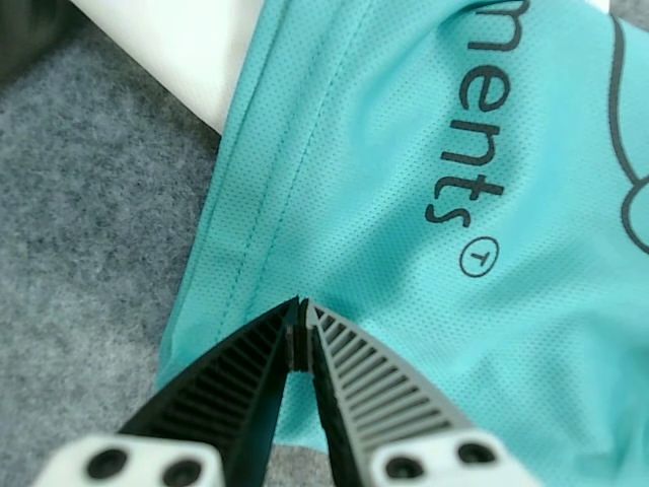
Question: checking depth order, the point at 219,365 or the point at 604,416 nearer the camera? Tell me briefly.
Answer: The point at 219,365, I think.

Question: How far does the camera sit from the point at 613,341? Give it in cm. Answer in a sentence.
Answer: It's 13.5 cm away.

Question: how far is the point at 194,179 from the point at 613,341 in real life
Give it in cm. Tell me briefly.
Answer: roughly 13.0 cm

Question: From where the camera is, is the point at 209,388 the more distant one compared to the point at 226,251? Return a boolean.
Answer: false

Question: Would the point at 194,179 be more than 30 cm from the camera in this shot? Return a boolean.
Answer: false

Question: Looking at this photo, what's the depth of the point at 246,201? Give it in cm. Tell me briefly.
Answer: 12.3 cm, roughly.

